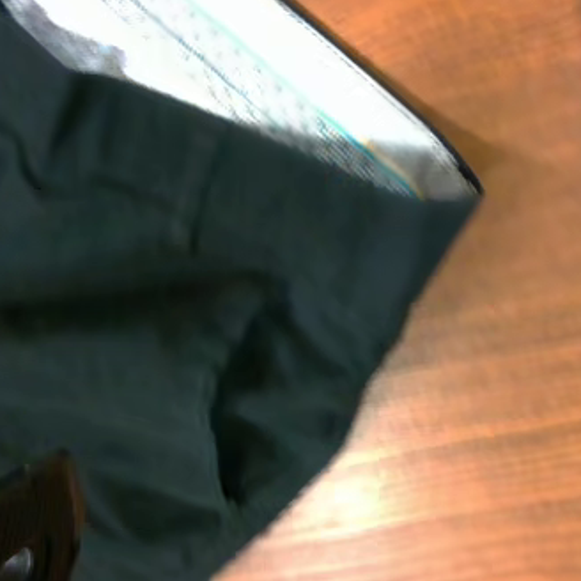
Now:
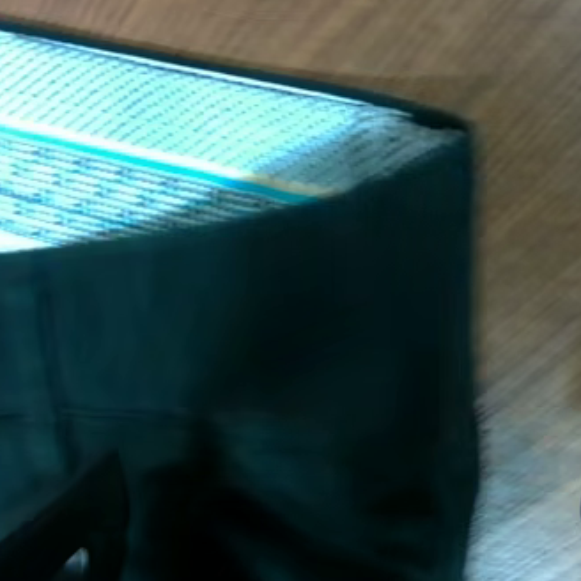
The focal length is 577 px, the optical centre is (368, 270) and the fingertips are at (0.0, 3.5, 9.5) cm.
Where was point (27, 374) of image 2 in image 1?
[189, 185]
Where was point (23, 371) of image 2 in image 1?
[187, 182]
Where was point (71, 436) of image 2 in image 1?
[197, 235]
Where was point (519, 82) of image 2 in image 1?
[520, 174]
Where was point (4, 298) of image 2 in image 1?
[194, 136]
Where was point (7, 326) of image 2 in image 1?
[189, 153]
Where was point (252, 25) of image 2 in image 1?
[406, 68]
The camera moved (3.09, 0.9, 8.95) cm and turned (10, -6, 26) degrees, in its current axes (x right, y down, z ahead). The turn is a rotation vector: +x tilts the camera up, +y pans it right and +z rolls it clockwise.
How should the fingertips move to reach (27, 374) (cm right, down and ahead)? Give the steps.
Same point in image 1: (189, 185)
Lens distortion: small
With the camera's turn undone = (189, 185) rotated by (-10, 6, -26) degrees = (255, 355)
Disparity in x = 255 − 27 = 228 px
Pixels from centre = 255 − 368 = -113 px
Depth = (focal length × move right − pixels from centre × move ahead) / disparity = (577 × 3.09 − (-113) × 8.95) / 228 = (1782.93 − (-1011.35)) / 228 = 2794.28 / 228 = 12.3 cm
Right of the camera = (x − centre x) × depth / focal length = (27 − 368) × 12.3 / 577 = -7.3 cm
Down from the camera = (y − centre y) × depth / focal length = (374 − 270) × 12.3 / 577 = 2.2 cm
Offset = (right, down, depth) − fingertips = (-7.3, 2.2, 12.3) − (0.0, 3.5, 9.5) = (-7.3, -1.3, 2.8) cm
Between the fingers? no
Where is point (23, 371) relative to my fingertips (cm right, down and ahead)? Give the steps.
Same point in image 1: (187, 182)
Lens distortion: small
With the camera's turn undone = (187, 182) rotated by (-10, 6, -26) degrees = (252, 353)
Disparity in x = 252 − 23 = 229 px
Pixels from centre = 252 − 368 = -116 px
Depth = (focal length × move right − pixels from centre × move ahead) / disparity = (577 × 3.09 − (-116) × 8.95) / 229 = (1782.93 − (-1038.2)) / 229 = 2821.13 / 229 = 12.3 cm
Right of the camera = (x − centre x) × depth / focal length = (23 − 368) × 12.3 / 577 = -7.4 cm
Down from the camera = (y − centre y) × depth / focal length = (371 − 270) × 12.3 / 577 = 2.2 cm
Offset = (right, down, depth) − fingertips = (-7.4, 2.2, 12.3) − (0.0, 3.5, 9.5) = (-7.4, -1.3, 2.8) cm
Between the fingers? no
